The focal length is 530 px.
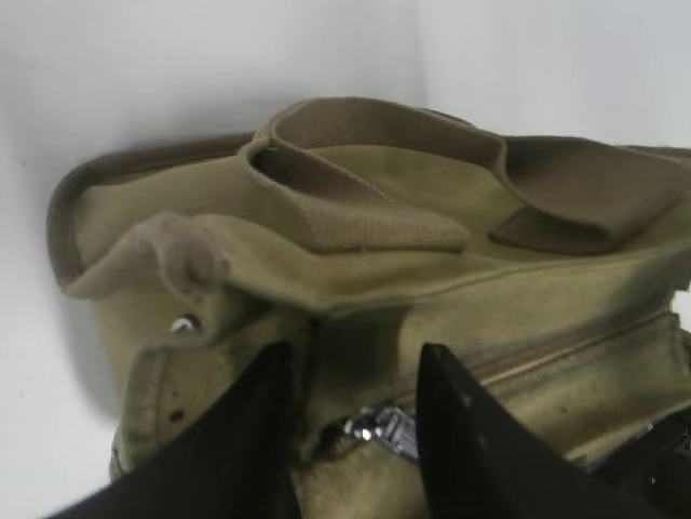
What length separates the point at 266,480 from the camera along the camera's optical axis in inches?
3.60

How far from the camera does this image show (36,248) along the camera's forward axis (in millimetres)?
158

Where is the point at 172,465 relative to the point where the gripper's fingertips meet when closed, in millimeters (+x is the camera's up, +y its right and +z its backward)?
(2, -26, 48)

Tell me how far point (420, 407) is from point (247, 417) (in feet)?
0.14

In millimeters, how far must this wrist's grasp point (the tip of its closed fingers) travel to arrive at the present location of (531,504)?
60

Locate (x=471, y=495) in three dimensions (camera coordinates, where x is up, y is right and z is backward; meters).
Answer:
(-0.036, 0.018, -0.077)

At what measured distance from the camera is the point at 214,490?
66 mm

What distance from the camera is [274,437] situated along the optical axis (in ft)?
0.32

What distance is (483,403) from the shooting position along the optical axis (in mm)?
90

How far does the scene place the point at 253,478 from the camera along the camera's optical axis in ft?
0.27

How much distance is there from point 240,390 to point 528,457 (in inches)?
1.91

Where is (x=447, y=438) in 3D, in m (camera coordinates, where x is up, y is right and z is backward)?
(-0.034, 0.017, -0.093)

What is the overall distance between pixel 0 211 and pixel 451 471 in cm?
14.2

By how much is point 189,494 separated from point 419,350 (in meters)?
0.07

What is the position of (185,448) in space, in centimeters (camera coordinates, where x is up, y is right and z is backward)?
(-2.9, -2.4, -7.7)

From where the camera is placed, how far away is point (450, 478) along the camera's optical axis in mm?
91

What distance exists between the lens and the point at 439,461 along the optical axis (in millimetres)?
99

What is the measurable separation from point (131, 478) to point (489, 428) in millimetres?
52

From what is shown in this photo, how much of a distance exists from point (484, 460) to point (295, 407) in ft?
0.17

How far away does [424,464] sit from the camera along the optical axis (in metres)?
0.11
